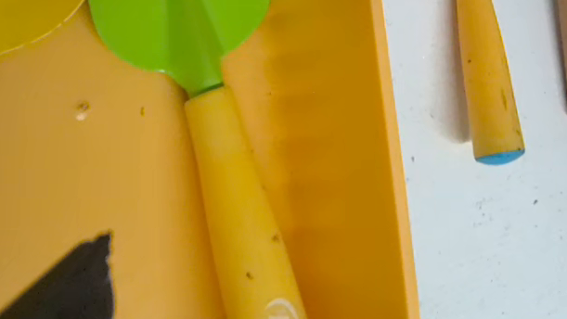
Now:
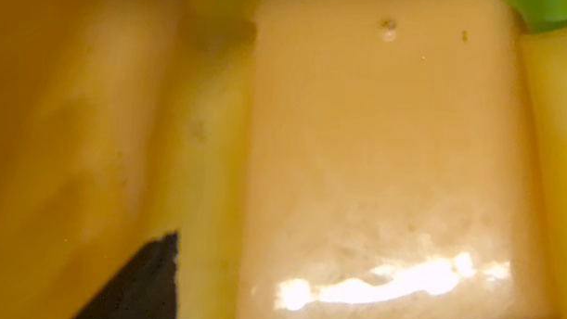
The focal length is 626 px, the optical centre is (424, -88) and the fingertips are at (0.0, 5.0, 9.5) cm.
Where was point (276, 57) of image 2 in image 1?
out of view
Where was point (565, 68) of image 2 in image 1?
[216, 114]
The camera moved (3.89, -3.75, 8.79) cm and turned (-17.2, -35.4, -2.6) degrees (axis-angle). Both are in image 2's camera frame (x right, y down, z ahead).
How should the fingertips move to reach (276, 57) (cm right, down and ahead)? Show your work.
Same point in image 1: out of view, so can't triangulate
Depth by eye ≈ 15.0 cm
Right of the camera ≈ -3.5 cm
Down from the camera ≈ 3.3 cm
From the fingertips = (right, down, depth) - fingertips = (-3.5, 3.3, 15.0) - (0.0, 5.0, 9.5) = (-3.5, -1.7, 5.5) cm
Is that point where the fingertips would close? no
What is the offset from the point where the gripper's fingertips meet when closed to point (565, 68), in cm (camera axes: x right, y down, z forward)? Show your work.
Same point in image 1: (216, 114)
Lens distortion: small
Without the rotation = (216, 114) rotated by (17.2, 35.4, 2.6) degrees = (615, -87)
Disparity in y = -87 - 68 = -155 px
Pixels from centre = -87 - (-88) = 1 px
Depth = (focal length × move down - pixels from centre × move ahead) / disparity = (626 × (-3.75) - 1 × 8.79) / (-155) = (-2347.5 - 8.79) / (-155) = -2356.29 / (-155) = 15.2 cm
Right of the camera ≈ 3.4 cm
Down from the camera ≈ 3.6 cm
From the fingertips = (right, down, depth) - fingertips = (3.4, 3.6, 15.2) - (0.0, 5.0, 9.5) = (3.4, -1.4, 5.7) cm
Is that point where the fingertips would close? no
